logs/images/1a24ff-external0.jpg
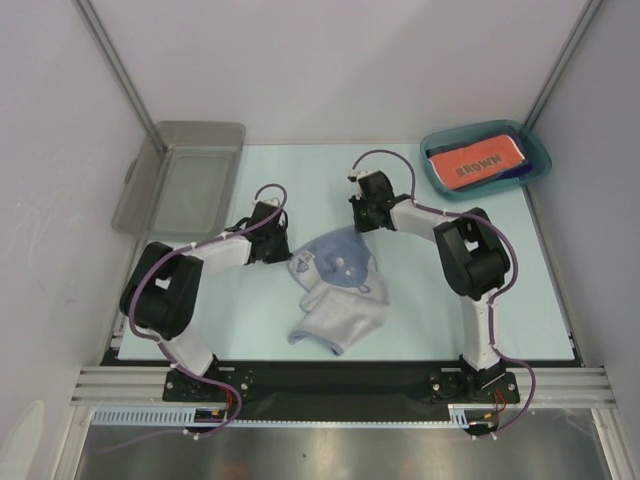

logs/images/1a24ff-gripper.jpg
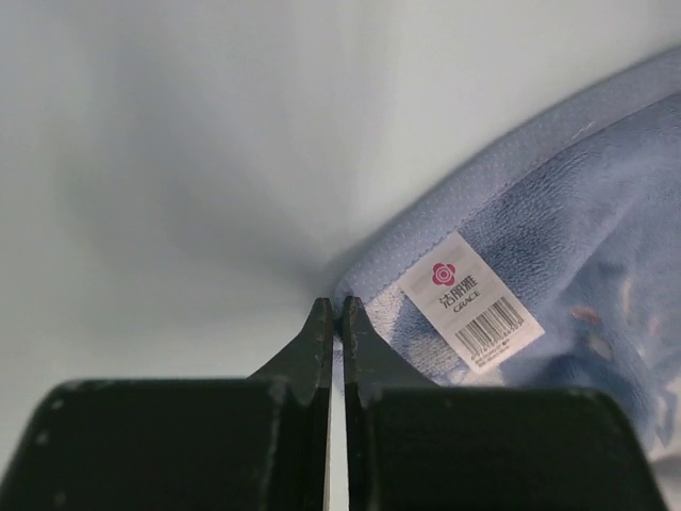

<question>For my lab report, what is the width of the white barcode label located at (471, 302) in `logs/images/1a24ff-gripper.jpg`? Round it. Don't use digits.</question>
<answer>Three centimetres</answer>
